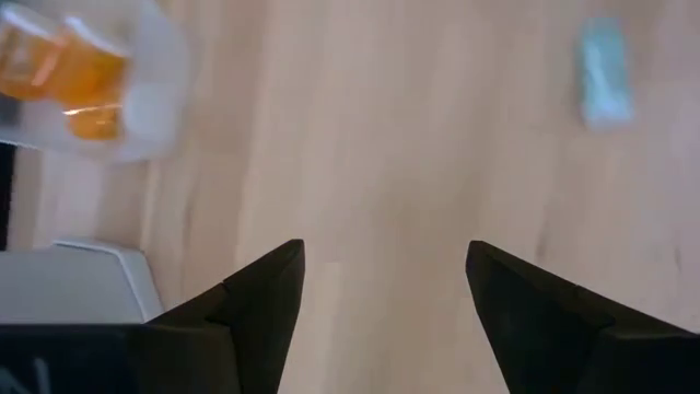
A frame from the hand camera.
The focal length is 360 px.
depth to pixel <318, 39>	11.1 inches
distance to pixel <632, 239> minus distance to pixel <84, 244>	-1.8 inches
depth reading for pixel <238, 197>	11.7 inches
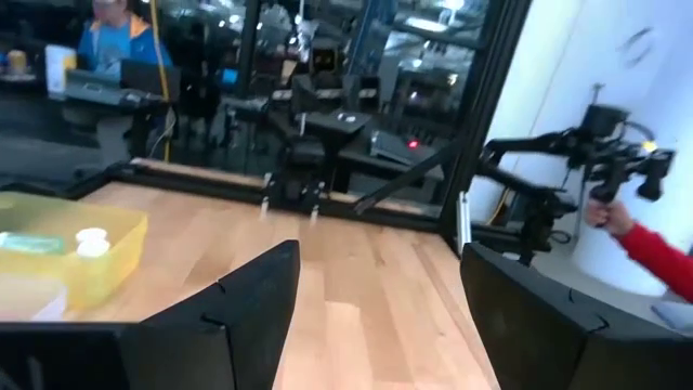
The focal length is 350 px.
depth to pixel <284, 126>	28.7 inches
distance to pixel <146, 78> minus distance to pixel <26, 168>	-21.6 inches
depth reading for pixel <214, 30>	114.7 inches
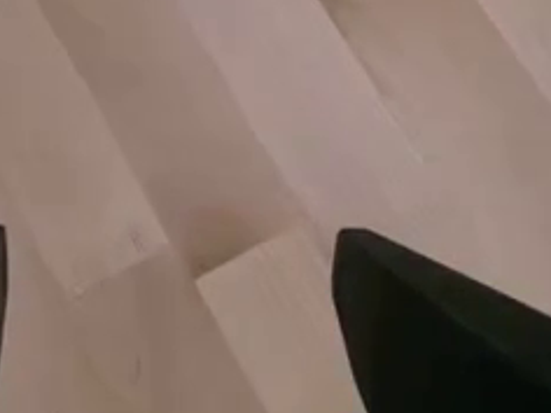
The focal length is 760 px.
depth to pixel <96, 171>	11.4 inches
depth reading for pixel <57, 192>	11.3 inches
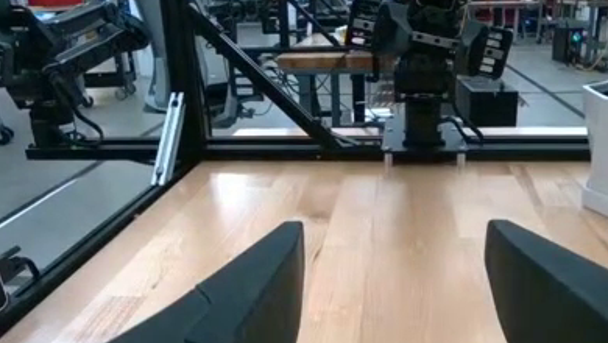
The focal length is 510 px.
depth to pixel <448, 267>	18.5 inches
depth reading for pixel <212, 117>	34.9 inches
